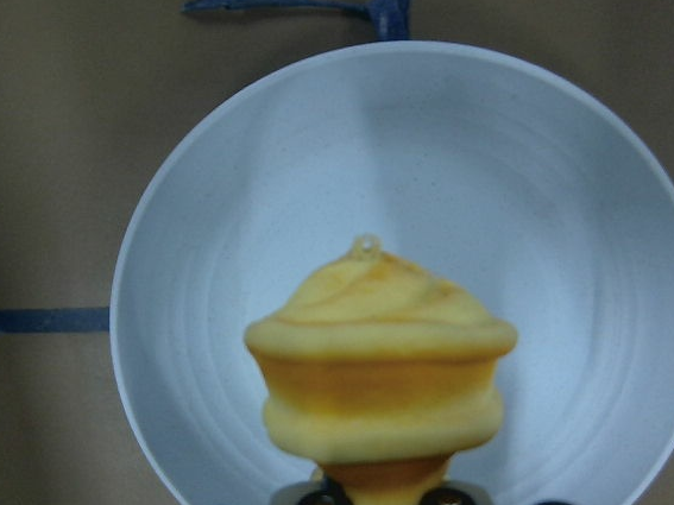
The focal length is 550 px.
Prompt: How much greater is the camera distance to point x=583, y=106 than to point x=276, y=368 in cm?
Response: about 6.0cm

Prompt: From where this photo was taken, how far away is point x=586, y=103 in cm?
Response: about 17.2cm

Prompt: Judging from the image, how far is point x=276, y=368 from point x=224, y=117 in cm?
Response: about 8.8cm

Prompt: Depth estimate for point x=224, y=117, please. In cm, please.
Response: about 16.8cm

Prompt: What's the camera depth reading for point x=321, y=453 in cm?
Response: about 11.8cm

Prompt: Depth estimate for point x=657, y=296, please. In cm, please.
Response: about 19.0cm

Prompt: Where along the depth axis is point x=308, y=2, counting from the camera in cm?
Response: about 18.6cm

